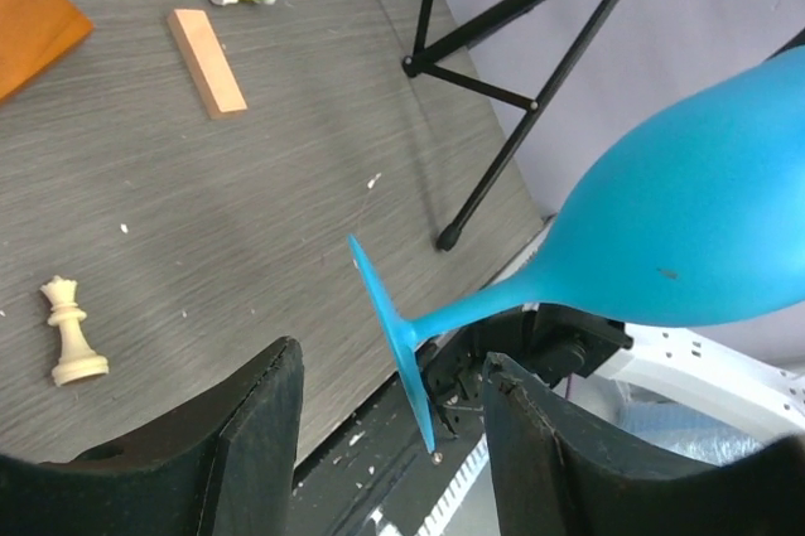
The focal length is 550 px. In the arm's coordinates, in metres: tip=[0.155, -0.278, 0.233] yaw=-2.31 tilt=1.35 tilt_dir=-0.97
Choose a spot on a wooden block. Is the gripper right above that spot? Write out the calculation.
Wooden block: pixel (188, 20)
Spot straight below the gripper: (99, 430)
Offset right in the image ≈ -0.004 m
Offset up in the image ≈ 0.279 m
Image right, in the arm's axes = (cos(yaw), sin(yaw)) = (cos(-2.31), sin(-2.31)) = (-0.674, -0.739)
Image up, in the arm's axes = (-sin(yaw), cos(yaw)) = (0.739, -0.674)
Move = offset right × image right + offset up × image up = -0.004 × (-0.674, -0.739) + 0.279 × (0.739, -0.674) = (0.209, -0.185) m
Target = tip + move = (0.155, -0.278) + (0.209, -0.185) = (0.364, -0.463) m
Length of the move = √(0.209² + (-0.185)²) = 0.279 m
Lined up (within 0.02 m)? 0.279 ≥ 0.02, so no
